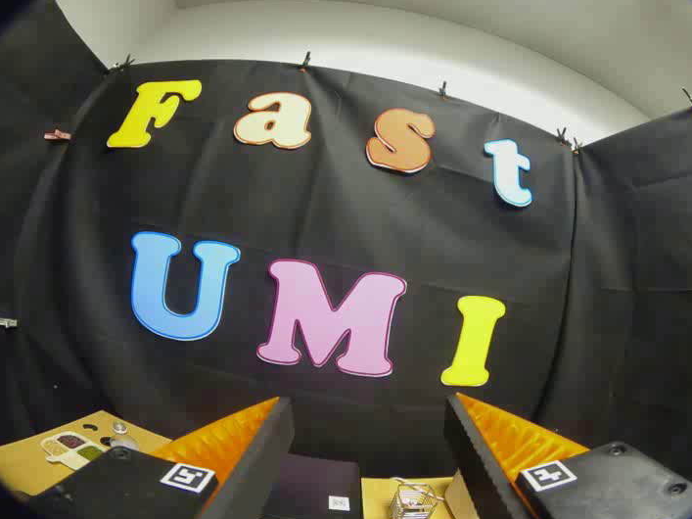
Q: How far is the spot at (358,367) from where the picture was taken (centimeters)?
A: 76.3cm
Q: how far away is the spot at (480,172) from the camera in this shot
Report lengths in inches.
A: 35.5in
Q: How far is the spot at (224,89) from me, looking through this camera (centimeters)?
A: 88.0cm
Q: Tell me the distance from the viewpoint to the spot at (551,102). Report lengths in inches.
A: 42.7in
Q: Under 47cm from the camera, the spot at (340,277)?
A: no
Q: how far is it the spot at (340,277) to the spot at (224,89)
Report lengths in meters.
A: 0.815m
